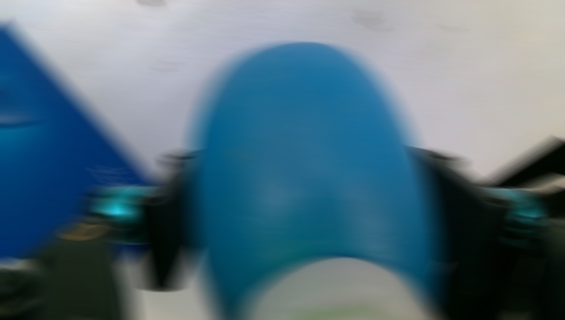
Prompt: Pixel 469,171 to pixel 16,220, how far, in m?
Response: roughly 0.289 meters

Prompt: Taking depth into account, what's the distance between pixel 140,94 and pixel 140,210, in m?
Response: roughly 0.158 meters

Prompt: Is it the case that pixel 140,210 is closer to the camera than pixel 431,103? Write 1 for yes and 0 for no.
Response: 1

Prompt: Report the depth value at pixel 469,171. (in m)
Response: roughly 0.229 meters

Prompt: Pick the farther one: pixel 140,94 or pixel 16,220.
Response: pixel 140,94

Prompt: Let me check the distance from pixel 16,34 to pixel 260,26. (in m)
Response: roughly 0.160 meters

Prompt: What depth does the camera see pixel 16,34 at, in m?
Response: roughly 0.189 meters

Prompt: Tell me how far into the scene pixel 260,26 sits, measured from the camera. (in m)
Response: roughly 0.193 meters

